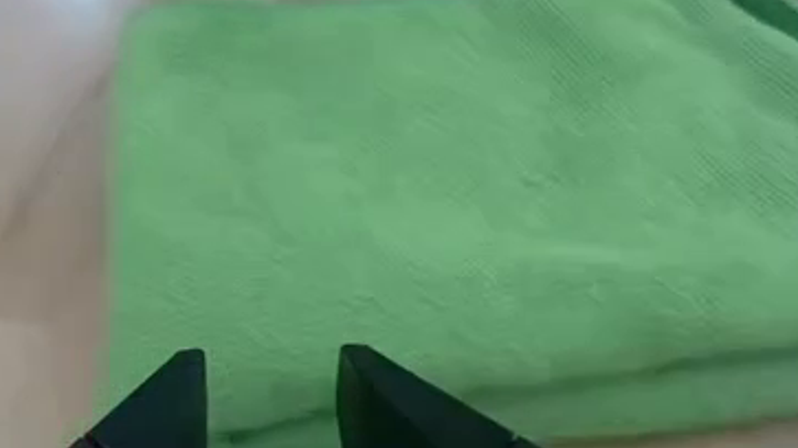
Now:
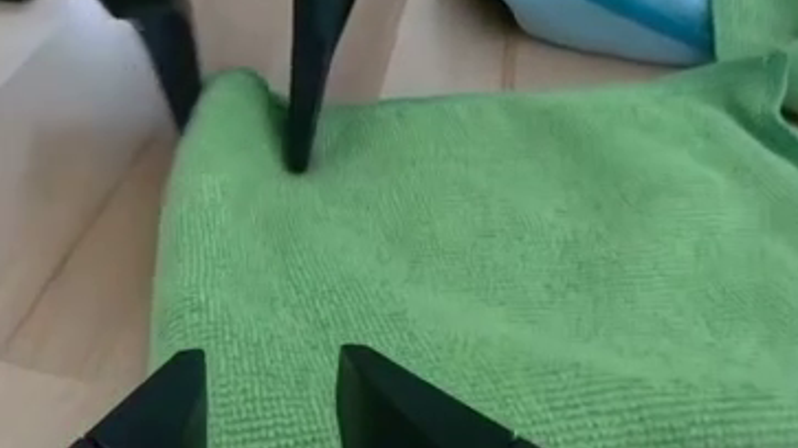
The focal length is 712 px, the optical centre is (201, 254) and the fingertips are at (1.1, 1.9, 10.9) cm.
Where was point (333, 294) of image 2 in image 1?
[298, 210]
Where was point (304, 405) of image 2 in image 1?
[270, 321]
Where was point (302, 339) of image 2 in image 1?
[267, 257]
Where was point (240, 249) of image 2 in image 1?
[198, 170]
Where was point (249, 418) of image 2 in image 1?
[216, 340]
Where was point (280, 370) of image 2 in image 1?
[245, 290]
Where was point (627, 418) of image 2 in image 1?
[610, 310]
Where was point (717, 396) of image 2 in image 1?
[705, 278]
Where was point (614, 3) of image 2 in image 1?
out of view
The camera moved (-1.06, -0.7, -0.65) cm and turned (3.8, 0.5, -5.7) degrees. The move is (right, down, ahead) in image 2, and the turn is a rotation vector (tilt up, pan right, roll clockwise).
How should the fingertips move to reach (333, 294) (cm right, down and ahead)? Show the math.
Same point in image 1: (298, 210)
Lens distortion: small
Without the rotation = (298, 210) rotated by (-3.8, -0.5, 5.7) degrees = (293, 267)
Shift in x = 293 - 333 = -40 px
Pixels from centre = 293 - 201 = 92 px
Depth = (focal length * move right - pixels from centre * move ahead) / shift = (712 * (-1.06) - 92 * (-0.65)) / (-40) = (-754.72 - (-59.8)) / (-40) = -694.92 / (-40) = 17.4 cm
Right of the camera = (x - centre x) * depth / focal length = (333 - 201) * 17.4 / 712 = 3.2 cm
Down from the camera = (y - centre y) * depth / focal length = (294 - 254) * 17.4 / 712 = 1.0 cm
From the fingertips = (right, down, depth) - fingertips = (3.2, 1.0, 17.4) - (1.1, 1.9, 10.9) = (2.1, -0.9, 6.5) cm
Between the fingers? no
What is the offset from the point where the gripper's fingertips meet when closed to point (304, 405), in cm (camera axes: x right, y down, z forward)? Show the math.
Same point in image 1: (270, 321)
Lens distortion: small
Without the rotation = (270, 321) rotated by (-3.8, -0.5, 5.7) degrees = (255, 375)
Shift in x = 255 - 304 = -49 px
Pixels from centre = 255 - 201 = 54 px
Depth = (focal length * move right - pixels from centre * move ahead) / shift = (712 * (-1.06) - 54 * (-0.65)) / (-49) = (-754.72 - (-35.1)) / (-49) = -719.62 / (-49) = 14.7 cm
Right of the camera = (x - centre x) * depth / focal length = (304 - 201) * 14.7 / 712 = 2.1 cm
Down from the camera = (y - centre y) * depth / focal length = (405 - 254) * 14.7 / 712 = 3.1 cm
From the fingertips = (right, down, depth) - fingertips = (2.1, 3.1, 14.7) - (1.1, 1.9, 10.9) = (1.0, 1.2, 3.8) cm
Between the fingers? no
